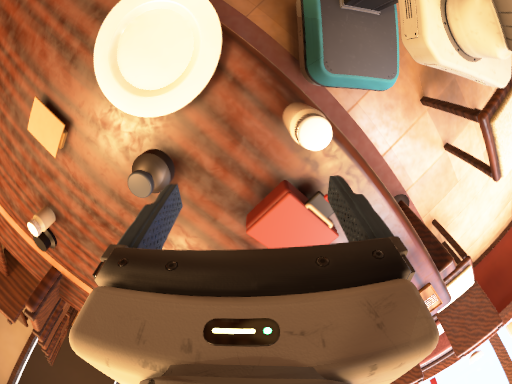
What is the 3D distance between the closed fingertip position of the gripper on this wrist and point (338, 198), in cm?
6.1

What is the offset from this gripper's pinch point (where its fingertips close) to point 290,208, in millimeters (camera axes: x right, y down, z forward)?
(64, 30, 240)

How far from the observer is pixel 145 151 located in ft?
1.330

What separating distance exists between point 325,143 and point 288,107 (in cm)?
12.0

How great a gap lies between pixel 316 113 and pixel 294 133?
0.135 feet

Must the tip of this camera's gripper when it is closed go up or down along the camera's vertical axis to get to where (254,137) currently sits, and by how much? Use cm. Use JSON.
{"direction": "up", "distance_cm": 9.9}

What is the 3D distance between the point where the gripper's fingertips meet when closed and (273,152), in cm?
26.7

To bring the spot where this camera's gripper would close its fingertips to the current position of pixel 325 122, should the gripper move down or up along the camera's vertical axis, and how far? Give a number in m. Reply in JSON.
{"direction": "up", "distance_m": 0.087}

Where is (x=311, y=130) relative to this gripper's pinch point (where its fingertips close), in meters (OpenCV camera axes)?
(0.071, -0.077, 0.106)

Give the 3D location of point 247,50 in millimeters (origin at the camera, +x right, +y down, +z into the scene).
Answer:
(-15, -242, 334)

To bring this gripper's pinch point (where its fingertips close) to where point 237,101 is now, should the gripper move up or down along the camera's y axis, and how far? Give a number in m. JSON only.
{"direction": "up", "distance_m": 0.158}

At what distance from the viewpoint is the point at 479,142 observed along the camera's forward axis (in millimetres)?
1106

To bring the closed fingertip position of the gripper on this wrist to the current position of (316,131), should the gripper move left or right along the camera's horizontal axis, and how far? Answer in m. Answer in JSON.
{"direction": "right", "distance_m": 0.078}

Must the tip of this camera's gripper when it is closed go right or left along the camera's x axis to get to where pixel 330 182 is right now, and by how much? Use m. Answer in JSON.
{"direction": "right", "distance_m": 0.055}

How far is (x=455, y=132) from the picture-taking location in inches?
43.04

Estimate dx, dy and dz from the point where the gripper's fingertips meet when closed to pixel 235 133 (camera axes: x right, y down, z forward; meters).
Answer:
(-0.036, -0.106, 0.238)

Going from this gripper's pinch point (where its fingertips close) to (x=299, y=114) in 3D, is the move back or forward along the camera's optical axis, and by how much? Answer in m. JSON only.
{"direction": "forward", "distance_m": 0.124}

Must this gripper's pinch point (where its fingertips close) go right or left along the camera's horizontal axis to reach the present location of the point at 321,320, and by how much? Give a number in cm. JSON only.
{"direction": "right", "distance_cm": 1.9}

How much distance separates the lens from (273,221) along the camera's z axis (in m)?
0.417

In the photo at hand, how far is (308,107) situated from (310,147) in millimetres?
65
